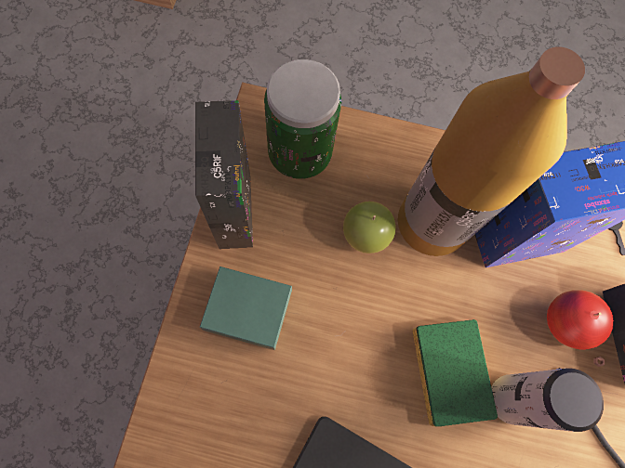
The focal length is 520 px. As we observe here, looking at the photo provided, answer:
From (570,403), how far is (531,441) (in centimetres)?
14.2

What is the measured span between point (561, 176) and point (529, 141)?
11.9cm

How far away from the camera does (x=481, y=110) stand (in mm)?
392

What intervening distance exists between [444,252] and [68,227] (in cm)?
113.9

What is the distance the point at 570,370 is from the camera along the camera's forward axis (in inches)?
17.96

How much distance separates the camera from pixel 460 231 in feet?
1.740

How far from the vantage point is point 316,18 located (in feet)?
5.407

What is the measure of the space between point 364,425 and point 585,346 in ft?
0.828

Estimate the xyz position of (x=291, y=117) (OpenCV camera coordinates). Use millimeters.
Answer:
(-21, -116, 514)

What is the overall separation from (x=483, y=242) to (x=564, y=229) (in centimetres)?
12.0

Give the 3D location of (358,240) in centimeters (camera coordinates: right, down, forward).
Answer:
(5.2, 0.8, 57.8)

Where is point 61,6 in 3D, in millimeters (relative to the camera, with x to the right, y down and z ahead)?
(-787, -714, 1614)

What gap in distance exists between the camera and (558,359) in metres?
0.591

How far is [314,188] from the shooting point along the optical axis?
0.641 meters

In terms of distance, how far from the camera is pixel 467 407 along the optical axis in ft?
1.794

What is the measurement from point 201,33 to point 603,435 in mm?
1499

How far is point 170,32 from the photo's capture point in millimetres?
1604

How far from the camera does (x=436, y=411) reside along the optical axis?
0.544 meters
